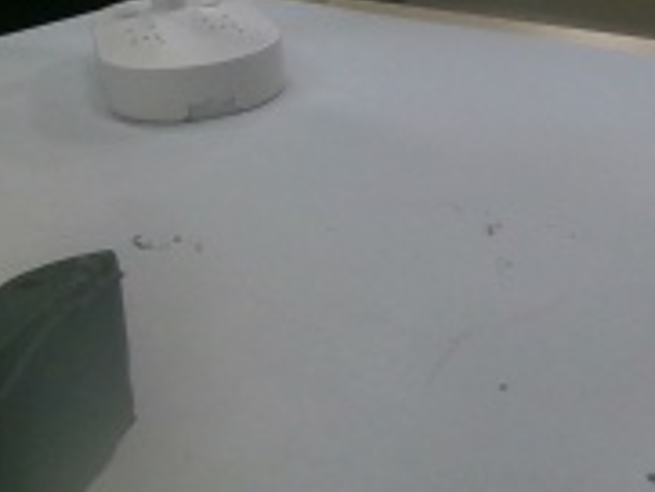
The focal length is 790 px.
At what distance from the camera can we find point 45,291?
8.1 cm

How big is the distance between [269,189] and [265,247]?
0.159ft

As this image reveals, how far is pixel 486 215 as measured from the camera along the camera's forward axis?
0.29 meters

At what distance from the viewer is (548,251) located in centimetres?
26.7

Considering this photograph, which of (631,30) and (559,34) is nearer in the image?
(559,34)

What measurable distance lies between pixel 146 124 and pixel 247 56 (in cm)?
6.2

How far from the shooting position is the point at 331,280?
0.869 ft

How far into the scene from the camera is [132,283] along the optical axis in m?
0.28

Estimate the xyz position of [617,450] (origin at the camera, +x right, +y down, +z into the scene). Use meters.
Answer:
(0.070, 0.049, 0.184)

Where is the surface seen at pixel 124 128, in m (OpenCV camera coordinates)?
(-0.101, -0.060, 0.412)

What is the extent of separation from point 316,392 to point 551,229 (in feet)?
0.38

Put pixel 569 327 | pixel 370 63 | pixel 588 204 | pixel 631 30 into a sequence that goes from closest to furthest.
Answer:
pixel 569 327 → pixel 588 204 → pixel 370 63 → pixel 631 30

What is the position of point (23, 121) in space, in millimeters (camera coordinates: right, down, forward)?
(-158, -66, 433)

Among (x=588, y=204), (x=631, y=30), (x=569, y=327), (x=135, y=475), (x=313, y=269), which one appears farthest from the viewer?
(x=631, y=30)

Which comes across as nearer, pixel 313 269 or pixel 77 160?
pixel 313 269

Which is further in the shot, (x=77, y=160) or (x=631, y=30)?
(x=631, y=30)

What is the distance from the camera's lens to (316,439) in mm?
201

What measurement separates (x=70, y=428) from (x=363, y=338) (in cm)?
16.0

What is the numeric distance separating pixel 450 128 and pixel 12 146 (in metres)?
0.21

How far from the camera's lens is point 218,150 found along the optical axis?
0.38 m

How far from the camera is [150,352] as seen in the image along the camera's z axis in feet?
0.79

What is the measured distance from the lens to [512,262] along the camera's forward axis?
0.26 metres

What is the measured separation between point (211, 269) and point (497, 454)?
0.13m
